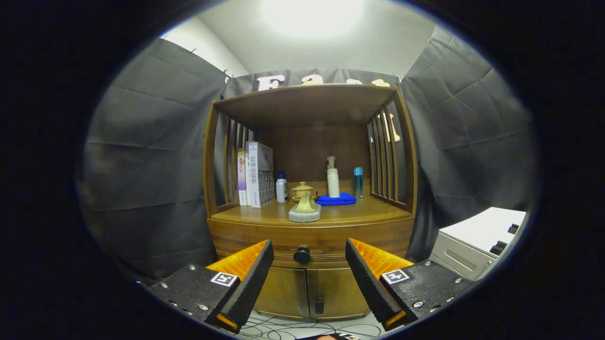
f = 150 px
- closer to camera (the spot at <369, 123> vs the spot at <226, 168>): spot at <226, 168>
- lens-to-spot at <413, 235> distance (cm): 103.7
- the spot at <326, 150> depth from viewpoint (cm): 69.2
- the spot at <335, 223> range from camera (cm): 32.3
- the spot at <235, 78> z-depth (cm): 119.1
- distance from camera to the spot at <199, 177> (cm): 90.0
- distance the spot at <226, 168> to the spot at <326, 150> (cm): 43.7
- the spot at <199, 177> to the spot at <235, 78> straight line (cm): 123.3
